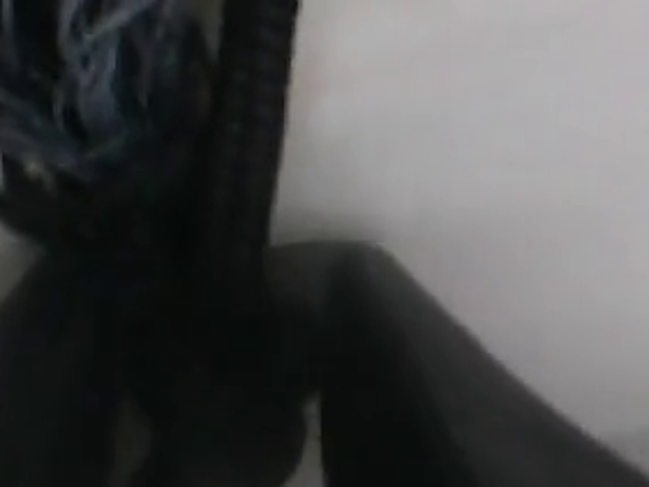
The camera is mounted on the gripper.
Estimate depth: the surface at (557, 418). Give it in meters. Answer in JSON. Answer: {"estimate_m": 0.086}
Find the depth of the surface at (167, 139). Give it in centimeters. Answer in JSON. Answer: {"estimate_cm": 10.7}
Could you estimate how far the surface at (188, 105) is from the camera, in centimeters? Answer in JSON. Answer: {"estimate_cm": 10.7}
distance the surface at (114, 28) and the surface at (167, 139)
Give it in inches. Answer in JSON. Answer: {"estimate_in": 0.5}
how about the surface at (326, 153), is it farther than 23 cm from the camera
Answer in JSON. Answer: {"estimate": false}
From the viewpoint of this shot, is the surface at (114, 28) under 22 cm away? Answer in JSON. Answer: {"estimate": true}
